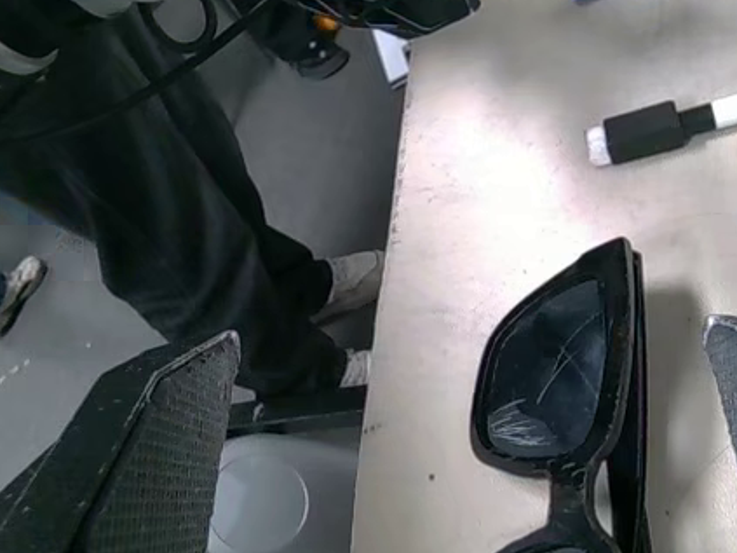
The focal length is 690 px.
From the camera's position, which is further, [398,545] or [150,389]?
[398,545]

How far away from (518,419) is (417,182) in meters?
0.121

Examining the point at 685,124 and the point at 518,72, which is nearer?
the point at 685,124

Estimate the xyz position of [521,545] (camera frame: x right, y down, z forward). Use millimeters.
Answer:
(37, 64, 161)

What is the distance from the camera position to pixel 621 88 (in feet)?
0.821

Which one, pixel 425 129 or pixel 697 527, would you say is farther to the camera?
pixel 425 129

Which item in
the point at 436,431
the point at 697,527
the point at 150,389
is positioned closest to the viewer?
the point at 150,389

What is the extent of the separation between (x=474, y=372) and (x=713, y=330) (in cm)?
11.7

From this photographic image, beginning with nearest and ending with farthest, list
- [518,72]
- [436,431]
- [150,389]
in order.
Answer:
1. [150,389]
2. [436,431]
3. [518,72]

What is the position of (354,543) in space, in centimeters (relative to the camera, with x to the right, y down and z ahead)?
(-0.4, 7.8, 20.1)

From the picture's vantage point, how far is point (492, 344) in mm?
208

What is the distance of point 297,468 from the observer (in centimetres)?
39.5

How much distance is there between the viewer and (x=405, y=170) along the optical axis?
285mm

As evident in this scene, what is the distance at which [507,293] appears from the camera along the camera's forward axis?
0.224 meters

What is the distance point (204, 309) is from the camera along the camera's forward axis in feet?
3.260

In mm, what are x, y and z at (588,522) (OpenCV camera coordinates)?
(49, 55, 151)

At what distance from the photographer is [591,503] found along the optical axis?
0.156 meters

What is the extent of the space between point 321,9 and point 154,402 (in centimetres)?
17.3

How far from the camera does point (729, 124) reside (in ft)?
0.709

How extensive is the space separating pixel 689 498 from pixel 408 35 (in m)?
0.143

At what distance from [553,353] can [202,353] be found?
0.119 m

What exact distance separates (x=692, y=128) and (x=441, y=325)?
103 millimetres

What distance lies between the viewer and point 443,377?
0.714 ft
